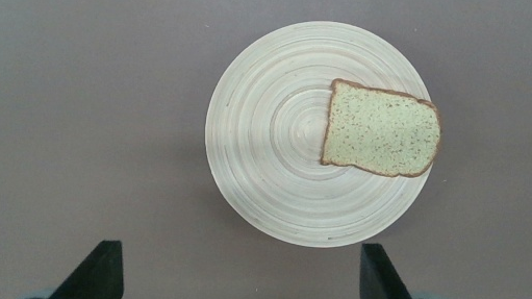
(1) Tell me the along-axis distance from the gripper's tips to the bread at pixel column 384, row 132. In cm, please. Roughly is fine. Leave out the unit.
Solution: 35
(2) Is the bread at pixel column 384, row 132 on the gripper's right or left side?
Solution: right
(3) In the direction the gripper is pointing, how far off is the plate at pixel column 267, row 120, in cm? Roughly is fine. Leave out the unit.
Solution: 39
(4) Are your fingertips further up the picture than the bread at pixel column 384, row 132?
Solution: no
